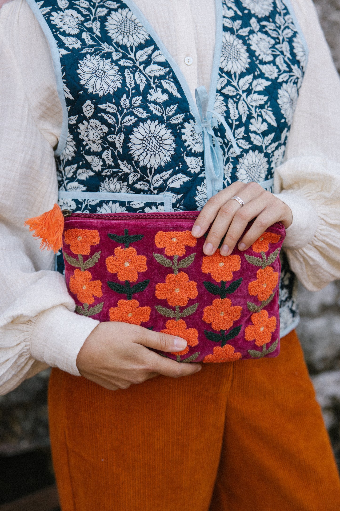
(1) How far off is the tied bow from whoever took this picture?
Solution: 63.3 cm
(2) Tell me how far into the scene the ruffled cuff at 60,338 sits, measured from the camera.
Solution: 60.1 cm
(3) What is the depth value of the surface at 67,192?
Solution: 66.1 cm
(4) What's the depth to the burgundy velvet pouch at 176,282?
Solution: 60.4 cm
(5) For this image, determine the depth of the orange tassel.
Solution: 59.1 cm
(6) Give me the depth of the zipper.
Solution: 60.0 cm
(7) What distance separates the surface at 241,297 from the camera?
Solution: 61.4 cm
(8) What's the depth of the surface at 221,33 in this frame?
Solution: 64.7 cm
